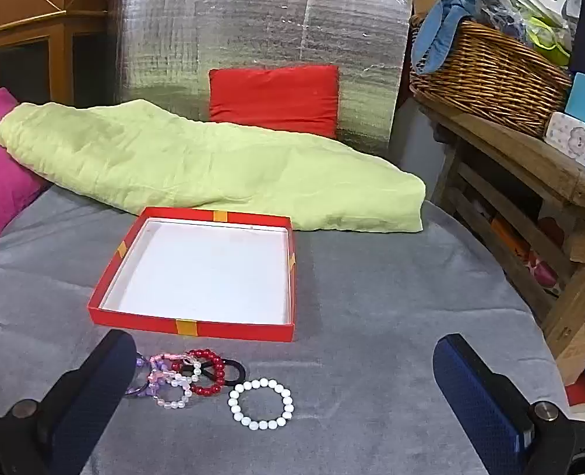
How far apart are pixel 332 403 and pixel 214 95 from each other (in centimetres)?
100.2

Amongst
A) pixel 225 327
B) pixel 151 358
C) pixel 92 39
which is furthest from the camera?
pixel 92 39

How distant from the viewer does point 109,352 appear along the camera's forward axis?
0.087 m

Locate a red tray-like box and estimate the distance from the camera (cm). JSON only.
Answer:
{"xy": [188, 323], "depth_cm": 40.5}

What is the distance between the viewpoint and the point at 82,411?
0.222 ft

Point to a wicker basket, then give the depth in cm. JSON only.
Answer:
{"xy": [486, 74], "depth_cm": 65.8}

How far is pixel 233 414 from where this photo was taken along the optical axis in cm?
33.4

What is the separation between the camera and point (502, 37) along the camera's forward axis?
0.585 meters

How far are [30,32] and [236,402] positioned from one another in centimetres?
119.2

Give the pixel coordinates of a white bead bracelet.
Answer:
(260, 404)

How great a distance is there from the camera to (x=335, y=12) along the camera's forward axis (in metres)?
0.959

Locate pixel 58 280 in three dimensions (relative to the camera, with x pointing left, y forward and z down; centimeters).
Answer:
(35.5, 45.9, 6.9)

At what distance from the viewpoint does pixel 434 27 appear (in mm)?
650

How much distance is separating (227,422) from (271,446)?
0.051 metres

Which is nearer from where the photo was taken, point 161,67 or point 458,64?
point 458,64

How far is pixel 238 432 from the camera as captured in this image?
1.040 ft

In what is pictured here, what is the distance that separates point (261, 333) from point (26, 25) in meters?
1.161

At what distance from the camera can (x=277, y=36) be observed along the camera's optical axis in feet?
3.346

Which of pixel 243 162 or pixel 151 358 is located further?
pixel 243 162

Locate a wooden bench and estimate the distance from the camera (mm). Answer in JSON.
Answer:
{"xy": [567, 178], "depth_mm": 417}

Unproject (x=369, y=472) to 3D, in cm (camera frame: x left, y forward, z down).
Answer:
(-7.7, 29.0, 23.1)
